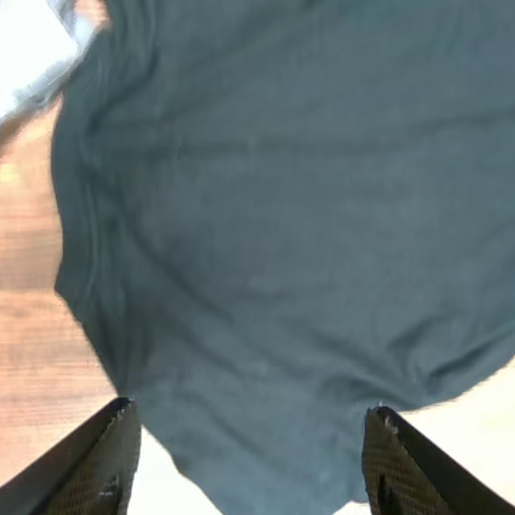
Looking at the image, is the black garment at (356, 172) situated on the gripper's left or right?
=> right
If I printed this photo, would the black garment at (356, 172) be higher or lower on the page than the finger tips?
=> higher
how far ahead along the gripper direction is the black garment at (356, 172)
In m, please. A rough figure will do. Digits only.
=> 0.25
